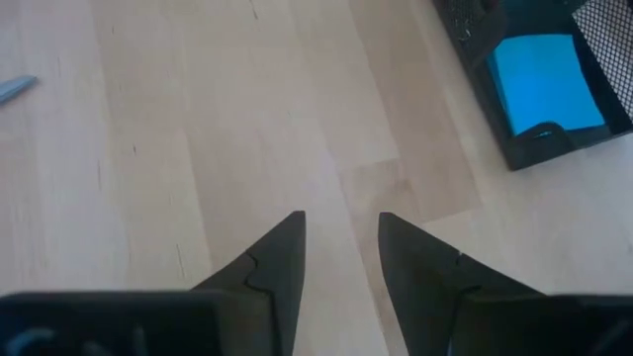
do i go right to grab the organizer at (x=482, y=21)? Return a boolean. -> true
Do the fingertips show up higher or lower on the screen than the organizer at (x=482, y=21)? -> lower
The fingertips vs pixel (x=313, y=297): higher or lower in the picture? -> higher
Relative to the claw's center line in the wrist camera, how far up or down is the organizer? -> up: 79 mm
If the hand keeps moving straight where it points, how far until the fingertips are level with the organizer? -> approximately 143 mm
